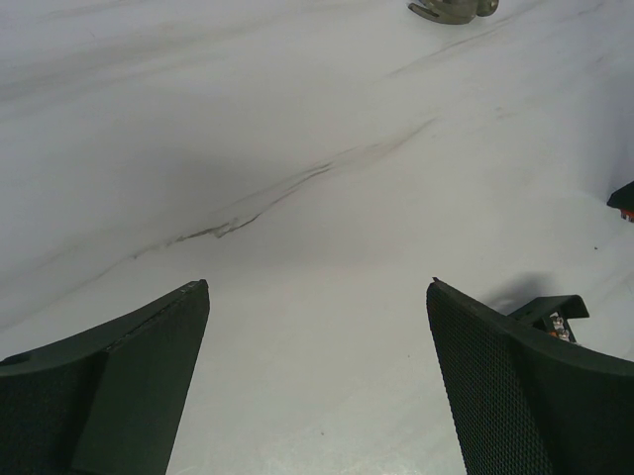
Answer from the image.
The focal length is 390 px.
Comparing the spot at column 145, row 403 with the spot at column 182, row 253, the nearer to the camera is the spot at column 145, row 403.
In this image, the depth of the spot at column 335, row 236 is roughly 26.5 centimeters.
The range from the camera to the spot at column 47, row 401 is 6.7 centimeters.
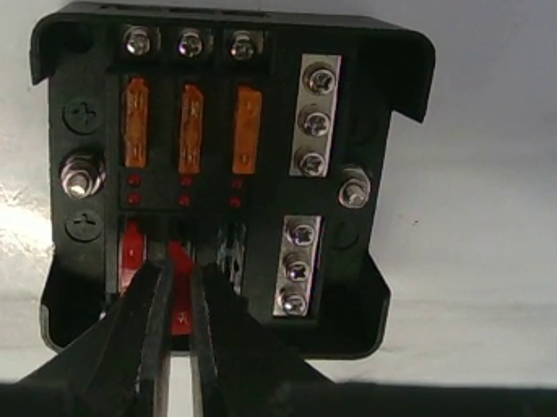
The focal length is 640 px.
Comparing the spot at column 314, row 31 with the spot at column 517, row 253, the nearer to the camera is the spot at column 314, row 31.
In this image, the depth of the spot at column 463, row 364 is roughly 22.2 centimeters.
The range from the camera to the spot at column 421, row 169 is 18.9 centimeters.
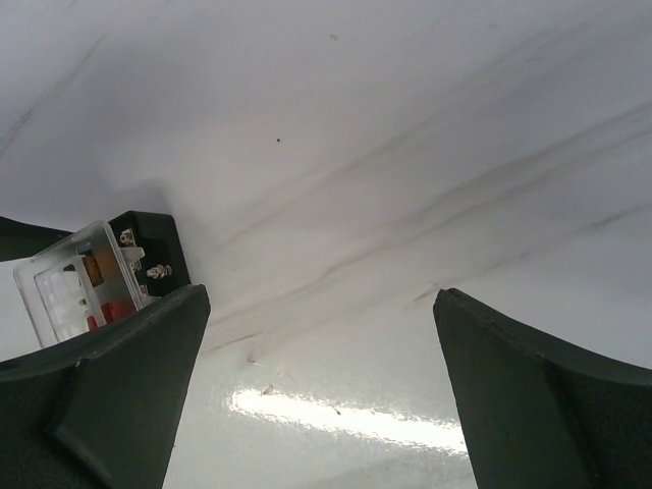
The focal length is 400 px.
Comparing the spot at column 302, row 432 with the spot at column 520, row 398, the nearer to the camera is the spot at column 520, row 398.
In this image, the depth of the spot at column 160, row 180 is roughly 29.2 centimeters.
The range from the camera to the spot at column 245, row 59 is 26.2 centimeters.
